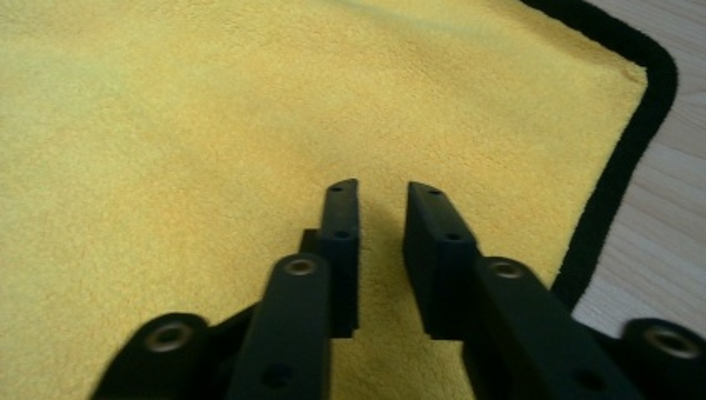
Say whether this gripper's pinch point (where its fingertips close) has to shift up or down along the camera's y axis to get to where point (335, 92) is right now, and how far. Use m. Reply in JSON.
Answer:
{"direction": "up", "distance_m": 0.045}

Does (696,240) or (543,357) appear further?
(696,240)

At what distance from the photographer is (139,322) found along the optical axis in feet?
0.286

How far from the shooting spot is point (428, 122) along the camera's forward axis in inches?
4.84

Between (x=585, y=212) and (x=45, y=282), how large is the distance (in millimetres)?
160

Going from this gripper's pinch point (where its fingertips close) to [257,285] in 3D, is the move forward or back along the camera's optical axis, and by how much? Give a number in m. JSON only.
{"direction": "back", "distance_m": 0.020}

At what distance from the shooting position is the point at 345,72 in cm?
13.6

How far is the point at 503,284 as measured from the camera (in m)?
0.063

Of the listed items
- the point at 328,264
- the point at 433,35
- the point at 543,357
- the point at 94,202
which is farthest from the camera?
the point at 433,35

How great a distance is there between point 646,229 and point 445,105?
79 millimetres

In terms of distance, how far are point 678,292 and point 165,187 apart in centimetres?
15.8

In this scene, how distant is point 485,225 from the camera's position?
105mm

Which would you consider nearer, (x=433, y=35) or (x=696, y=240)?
(x=696, y=240)

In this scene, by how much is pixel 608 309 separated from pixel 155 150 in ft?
0.473

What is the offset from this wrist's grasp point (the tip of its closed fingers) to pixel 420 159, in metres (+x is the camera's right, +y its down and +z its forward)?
(0.013, -0.019, 0.002)

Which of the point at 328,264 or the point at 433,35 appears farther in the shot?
the point at 433,35

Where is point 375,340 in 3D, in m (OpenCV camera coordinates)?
(0.006, 0.034, 0.087)

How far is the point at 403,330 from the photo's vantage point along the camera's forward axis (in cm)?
8.8

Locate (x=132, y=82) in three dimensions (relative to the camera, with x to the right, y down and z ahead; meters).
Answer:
(-0.078, -0.041, 0.127)

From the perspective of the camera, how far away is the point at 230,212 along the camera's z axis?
0.099 metres

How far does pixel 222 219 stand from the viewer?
0.098 metres

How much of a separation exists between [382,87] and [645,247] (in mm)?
103

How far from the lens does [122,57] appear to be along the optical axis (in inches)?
5.27

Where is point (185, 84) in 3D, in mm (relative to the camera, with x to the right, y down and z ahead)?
(-59, -41, 127)

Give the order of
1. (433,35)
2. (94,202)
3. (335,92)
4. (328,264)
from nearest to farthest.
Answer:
(328,264) < (94,202) < (335,92) < (433,35)

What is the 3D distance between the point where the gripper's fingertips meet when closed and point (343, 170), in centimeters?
1.9

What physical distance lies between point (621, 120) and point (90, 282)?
187 millimetres
